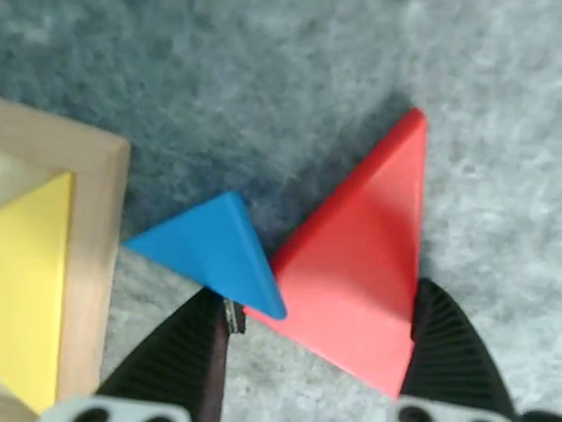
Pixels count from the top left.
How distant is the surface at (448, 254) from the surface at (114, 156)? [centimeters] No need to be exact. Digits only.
9

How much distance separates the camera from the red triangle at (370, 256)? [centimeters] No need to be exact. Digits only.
10

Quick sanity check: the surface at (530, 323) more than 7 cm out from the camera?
yes

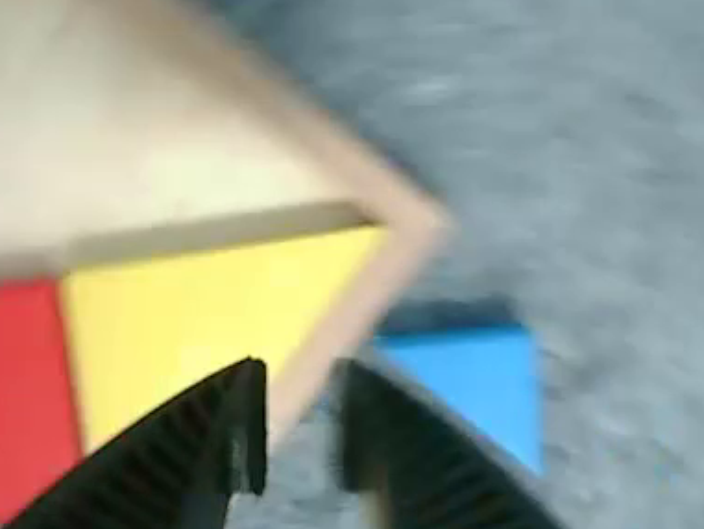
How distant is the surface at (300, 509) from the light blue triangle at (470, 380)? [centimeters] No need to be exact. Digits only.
5

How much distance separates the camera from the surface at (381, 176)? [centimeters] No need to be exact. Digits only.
18

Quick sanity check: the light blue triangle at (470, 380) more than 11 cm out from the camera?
yes

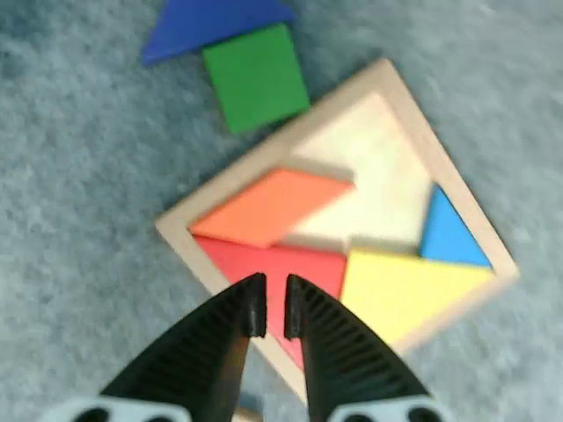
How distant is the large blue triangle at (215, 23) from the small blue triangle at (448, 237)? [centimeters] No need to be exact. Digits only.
14

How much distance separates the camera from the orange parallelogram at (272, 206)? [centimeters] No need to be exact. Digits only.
17

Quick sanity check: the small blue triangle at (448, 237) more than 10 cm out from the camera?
yes

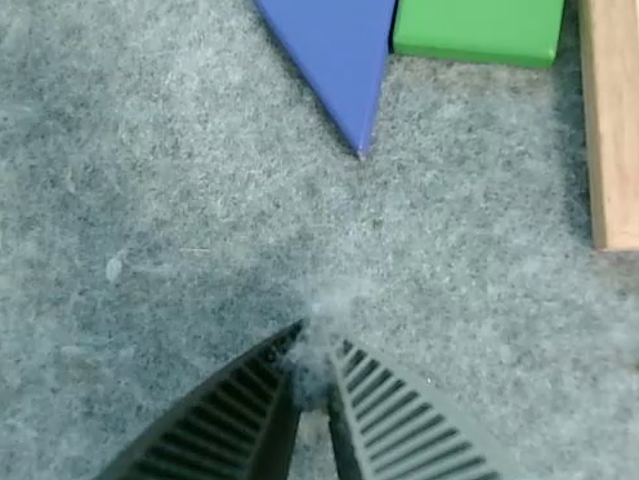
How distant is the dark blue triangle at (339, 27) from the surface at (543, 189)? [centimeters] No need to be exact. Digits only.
6

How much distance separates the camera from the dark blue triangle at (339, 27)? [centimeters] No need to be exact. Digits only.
13

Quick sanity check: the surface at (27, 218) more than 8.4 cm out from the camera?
yes

